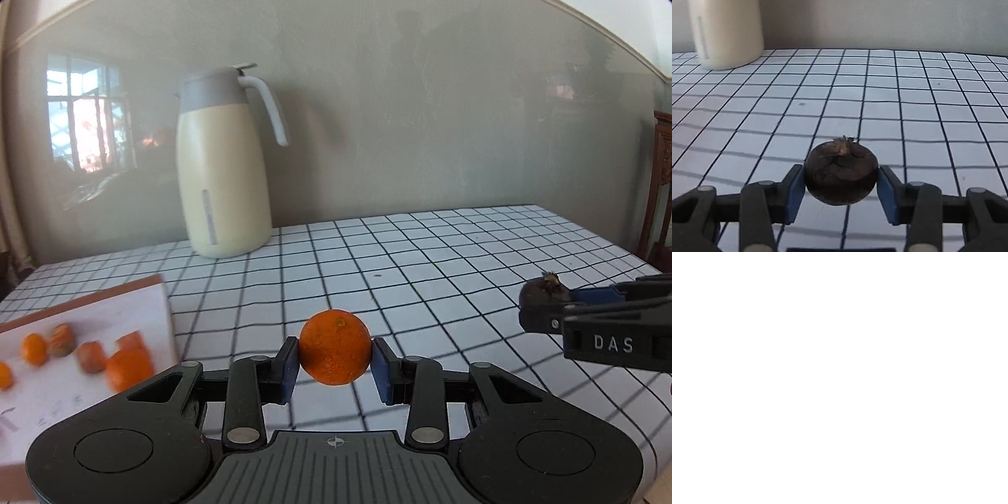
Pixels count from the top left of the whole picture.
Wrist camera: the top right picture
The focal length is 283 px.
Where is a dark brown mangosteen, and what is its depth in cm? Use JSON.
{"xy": [841, 173], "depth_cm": 13.4}
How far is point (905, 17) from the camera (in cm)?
53.6
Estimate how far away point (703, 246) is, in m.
0.054
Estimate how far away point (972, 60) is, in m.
0.487
